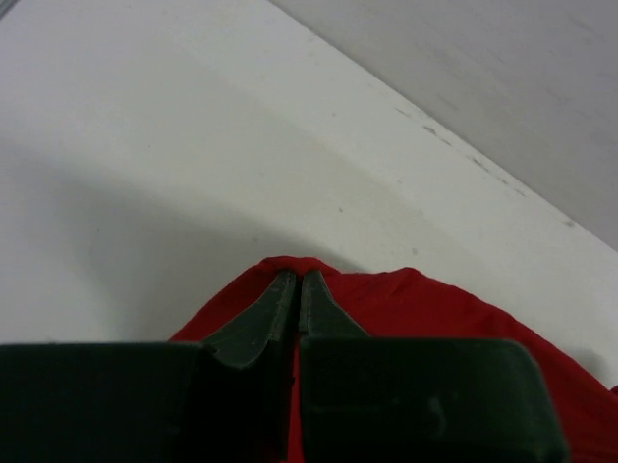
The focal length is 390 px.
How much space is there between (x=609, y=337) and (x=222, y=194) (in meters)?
0.523

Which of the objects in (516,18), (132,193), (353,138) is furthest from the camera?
(353,138)

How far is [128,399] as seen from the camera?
0.031 metres

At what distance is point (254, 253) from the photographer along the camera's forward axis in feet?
1.266

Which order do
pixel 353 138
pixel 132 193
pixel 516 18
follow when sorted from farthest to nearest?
pixel 353 138
pixel 132 193
pixel 516 18

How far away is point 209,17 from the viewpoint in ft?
1.346

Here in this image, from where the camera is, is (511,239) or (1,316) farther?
(511,239)

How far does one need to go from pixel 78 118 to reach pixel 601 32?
0.452 metres

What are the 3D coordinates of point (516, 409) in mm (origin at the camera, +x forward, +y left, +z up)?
(30, -17, -14)

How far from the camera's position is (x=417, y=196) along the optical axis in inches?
17.51

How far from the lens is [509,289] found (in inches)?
18.12

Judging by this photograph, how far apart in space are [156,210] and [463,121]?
35.3 cm

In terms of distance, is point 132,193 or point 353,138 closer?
point 132,193

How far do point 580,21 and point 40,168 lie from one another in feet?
1.535

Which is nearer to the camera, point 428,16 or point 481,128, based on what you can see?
point 428,16

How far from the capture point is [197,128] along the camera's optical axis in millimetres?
389

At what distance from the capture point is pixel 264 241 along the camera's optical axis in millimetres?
390

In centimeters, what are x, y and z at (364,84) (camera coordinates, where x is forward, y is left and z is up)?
(44.7, -6.4, 17.1)

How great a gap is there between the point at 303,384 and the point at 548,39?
0.389 m

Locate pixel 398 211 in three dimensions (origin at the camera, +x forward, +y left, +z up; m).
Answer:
(0.436, -0.102, 0.023)

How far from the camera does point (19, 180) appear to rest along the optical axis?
341 millimetres

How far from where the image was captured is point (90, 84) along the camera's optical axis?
1.212 ft

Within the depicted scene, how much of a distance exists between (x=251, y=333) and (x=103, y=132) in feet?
1.165
